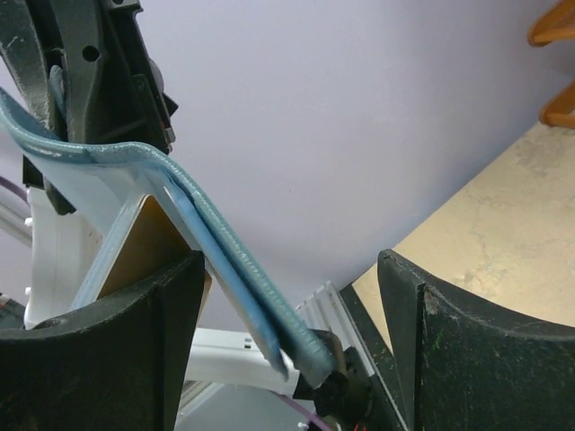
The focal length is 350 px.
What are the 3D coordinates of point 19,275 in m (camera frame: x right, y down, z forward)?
(-0.631, 0.126, 0.801)

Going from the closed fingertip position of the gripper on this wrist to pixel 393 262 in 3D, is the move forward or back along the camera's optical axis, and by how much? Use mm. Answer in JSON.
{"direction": "back", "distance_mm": 20}

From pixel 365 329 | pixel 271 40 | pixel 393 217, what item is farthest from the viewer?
pixel 393 217

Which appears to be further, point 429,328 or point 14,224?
point 14,224

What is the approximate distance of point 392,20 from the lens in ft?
1.874

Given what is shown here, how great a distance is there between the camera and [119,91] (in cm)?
20.1

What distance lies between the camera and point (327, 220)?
70.9cm

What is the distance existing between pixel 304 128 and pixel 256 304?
22.01 inches

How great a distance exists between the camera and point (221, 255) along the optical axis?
0.332ft

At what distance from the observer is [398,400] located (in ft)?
1.611

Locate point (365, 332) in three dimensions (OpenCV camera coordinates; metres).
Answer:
(0.126, 0.197, 0.618)

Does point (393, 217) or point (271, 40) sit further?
point (393, 217)

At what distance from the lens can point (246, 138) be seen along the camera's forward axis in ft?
2.040

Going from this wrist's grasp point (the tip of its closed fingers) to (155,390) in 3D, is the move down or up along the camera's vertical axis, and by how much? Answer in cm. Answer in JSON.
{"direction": "down", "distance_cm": 3.1}

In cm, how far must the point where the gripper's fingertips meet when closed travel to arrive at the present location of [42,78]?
14.9

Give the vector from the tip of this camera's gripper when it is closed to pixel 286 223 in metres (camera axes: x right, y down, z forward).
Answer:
(-0.013, -0.010, 0.551)

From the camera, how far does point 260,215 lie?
2.252ft

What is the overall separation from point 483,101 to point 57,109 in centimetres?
68.7

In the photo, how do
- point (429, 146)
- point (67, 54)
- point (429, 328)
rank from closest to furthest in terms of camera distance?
point (429, 328)
point (67, 54)
point (429, 146)

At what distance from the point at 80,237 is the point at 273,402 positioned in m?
0.480

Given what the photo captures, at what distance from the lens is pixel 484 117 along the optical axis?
0.657 meters

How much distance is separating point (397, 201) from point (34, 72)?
2.084ft

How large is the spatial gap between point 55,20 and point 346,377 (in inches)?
17.90

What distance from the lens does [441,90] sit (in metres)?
0.628

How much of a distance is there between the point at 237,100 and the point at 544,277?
52.5cm

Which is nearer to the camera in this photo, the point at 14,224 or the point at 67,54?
the point at 67,54

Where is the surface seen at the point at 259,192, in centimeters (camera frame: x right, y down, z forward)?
(-6.5, -5.2, 66.6)
